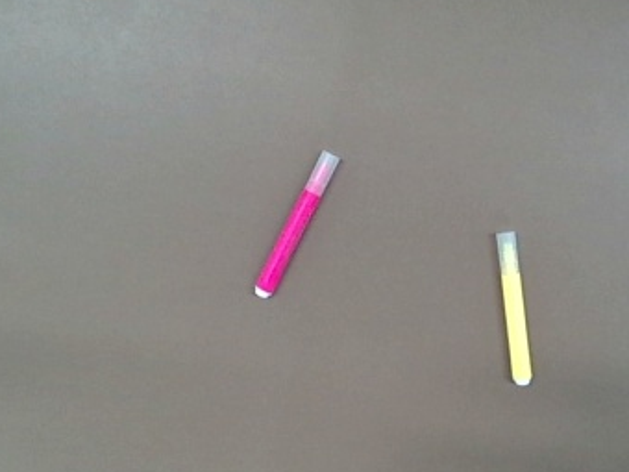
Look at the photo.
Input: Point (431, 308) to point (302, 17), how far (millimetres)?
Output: Somewhere around 262 millimetres.
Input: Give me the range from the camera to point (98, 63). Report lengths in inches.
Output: About 23.7 inches from the camera.
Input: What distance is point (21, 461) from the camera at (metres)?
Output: The camera is 0.644 metres from point (21, 461).
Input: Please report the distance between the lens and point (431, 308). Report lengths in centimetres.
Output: 60.7 centimetres or so.
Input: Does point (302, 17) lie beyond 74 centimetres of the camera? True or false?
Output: False.
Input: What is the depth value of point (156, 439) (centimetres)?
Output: The camera is 63.4 centimetres from point (156, 439).
